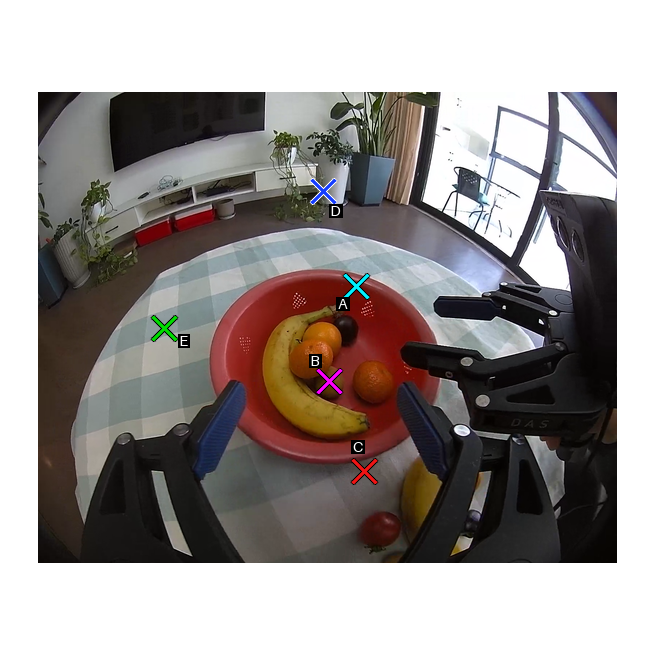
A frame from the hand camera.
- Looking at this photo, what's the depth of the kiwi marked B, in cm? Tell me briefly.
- Around 18.9 centimetres.
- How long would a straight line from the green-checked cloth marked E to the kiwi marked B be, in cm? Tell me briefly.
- Estimated: 22.6 centimetres.
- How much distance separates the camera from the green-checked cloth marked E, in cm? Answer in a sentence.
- It's 24.5 centimetres away.
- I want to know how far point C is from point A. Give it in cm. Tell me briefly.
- Somewhere around 18.6 centimetres.
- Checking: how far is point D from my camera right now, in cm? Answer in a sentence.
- That's 177.1 centimetres.
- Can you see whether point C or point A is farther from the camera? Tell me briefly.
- Probably point A.
